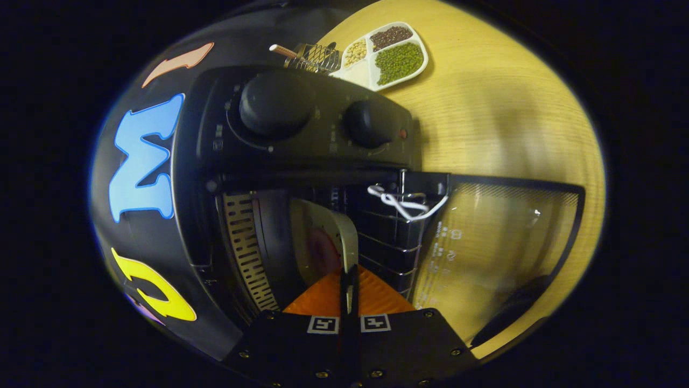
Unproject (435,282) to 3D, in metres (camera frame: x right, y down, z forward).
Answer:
(0.112, 0.119, 0.166)

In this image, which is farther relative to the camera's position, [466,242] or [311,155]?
[466,242]

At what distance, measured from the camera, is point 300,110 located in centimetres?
7.0

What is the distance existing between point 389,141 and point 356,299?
0.381 feet

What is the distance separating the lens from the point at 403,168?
0.441 ft

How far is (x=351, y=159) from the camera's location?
103mm

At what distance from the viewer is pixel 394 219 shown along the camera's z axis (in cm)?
13.3

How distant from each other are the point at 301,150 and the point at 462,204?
0.482 ft

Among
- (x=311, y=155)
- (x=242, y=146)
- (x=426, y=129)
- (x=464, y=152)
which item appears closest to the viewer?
(x=242, y=146)

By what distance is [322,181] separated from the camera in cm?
9.8

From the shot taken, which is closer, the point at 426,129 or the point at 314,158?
the point at 314,158

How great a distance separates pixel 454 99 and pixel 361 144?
118 mm

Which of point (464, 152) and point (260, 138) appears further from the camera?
point (464, 152)

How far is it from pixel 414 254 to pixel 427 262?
0.07 meters

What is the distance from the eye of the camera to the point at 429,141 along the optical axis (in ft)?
0.50

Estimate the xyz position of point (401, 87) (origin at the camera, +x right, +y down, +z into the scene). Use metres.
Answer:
(0.068, -0.152, 0.159)

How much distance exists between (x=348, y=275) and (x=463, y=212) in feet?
0.40

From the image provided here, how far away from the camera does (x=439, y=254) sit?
0.16 metres

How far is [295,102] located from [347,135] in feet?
0.14

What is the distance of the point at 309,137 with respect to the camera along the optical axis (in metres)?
0.09

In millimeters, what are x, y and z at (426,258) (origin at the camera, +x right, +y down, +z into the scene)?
(96, 82, 176)

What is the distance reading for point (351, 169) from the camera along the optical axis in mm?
108

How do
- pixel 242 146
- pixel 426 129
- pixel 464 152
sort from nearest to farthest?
1. pixel 242 146
2. pixel 464 152
3. pixel 426 129
